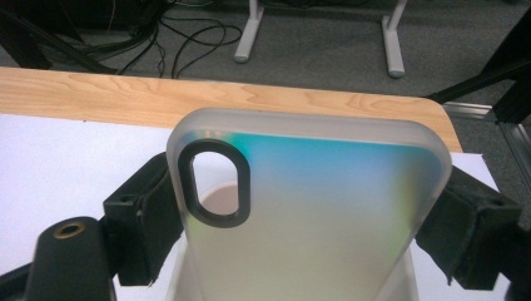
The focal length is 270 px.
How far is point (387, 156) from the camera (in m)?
0.06
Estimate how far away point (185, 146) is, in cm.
6.3
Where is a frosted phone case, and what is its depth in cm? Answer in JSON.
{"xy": [326, 207], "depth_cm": 7.0}
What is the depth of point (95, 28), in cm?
139.4
